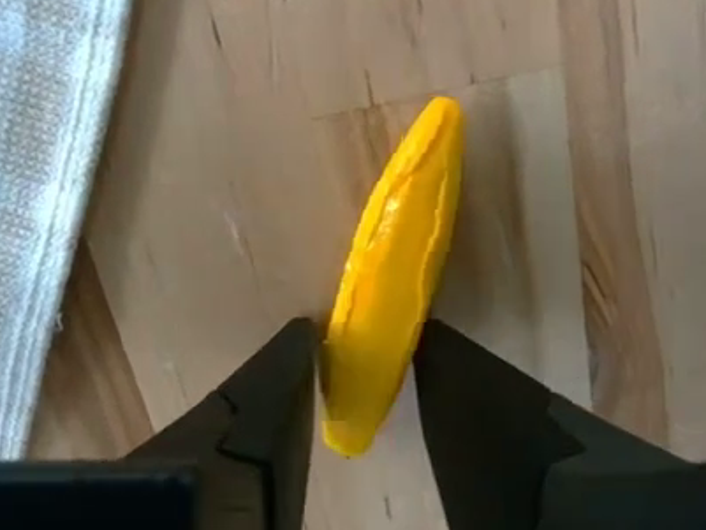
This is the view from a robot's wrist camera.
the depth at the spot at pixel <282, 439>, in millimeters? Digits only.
65
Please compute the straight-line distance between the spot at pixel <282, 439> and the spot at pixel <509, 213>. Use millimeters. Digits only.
62
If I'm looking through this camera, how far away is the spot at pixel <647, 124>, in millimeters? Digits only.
102
